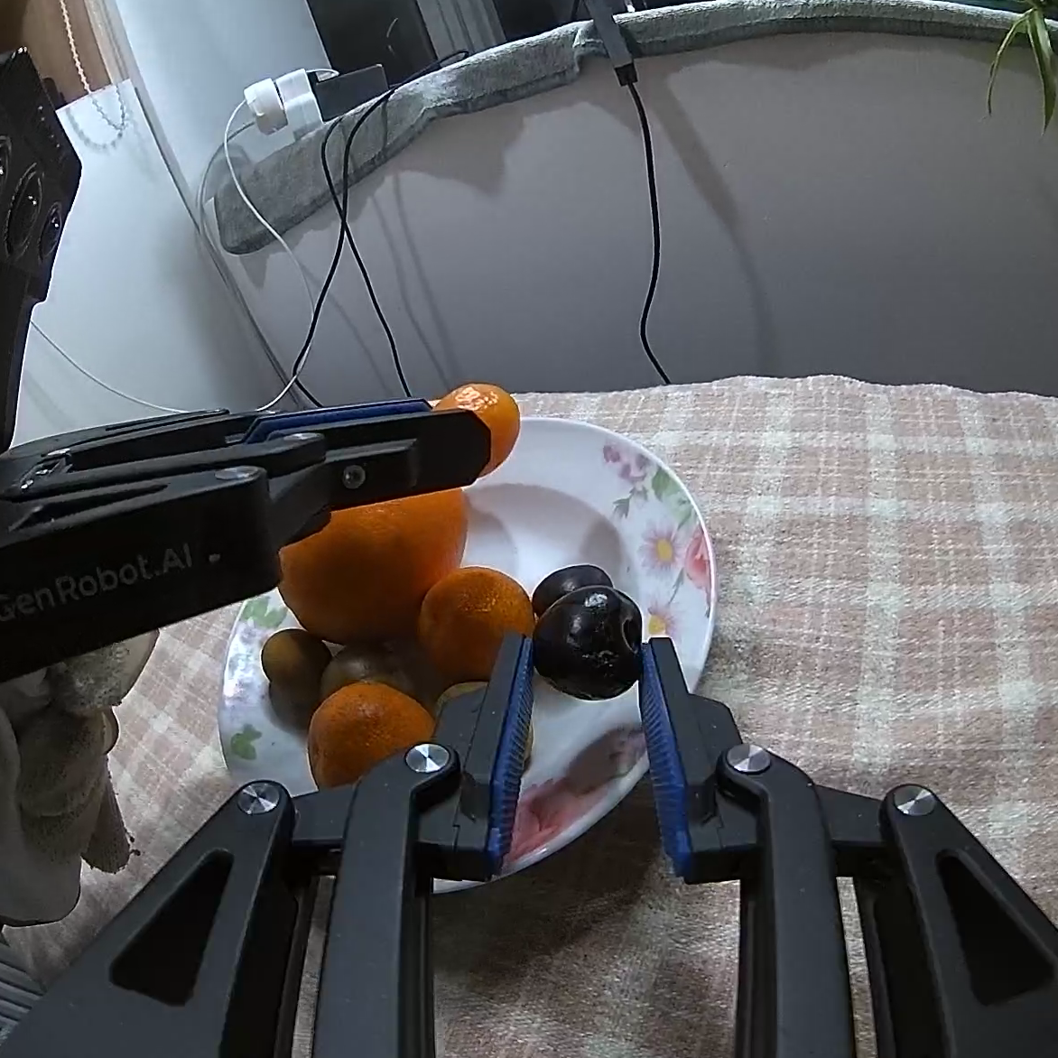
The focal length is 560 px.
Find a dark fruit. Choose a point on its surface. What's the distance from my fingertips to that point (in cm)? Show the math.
Where the fingertips would meet: at (584, 666), depth ≈ 12.9 cm
Dark fruit: at (587, 633), depth ≈ 11.3 cm
Forward = object depth − fingertip depth = 11.3 − 12.9 = -1.6 cm
Right of the fingertips ≈ 0.0 cm
Down from the fingertips ≈ -1.2 cm
Total distance = √(forward² + right² + down²) = √((-1.6)² + 0.0² + (-1.2)²) = 2.0 cm
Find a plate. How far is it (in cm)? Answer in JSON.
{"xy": [577, 490], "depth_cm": 20.6}
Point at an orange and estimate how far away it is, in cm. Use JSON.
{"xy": [357, 580], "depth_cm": 16.1}
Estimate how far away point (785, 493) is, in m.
0.20
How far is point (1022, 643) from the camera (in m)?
0.13
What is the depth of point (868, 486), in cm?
19.6
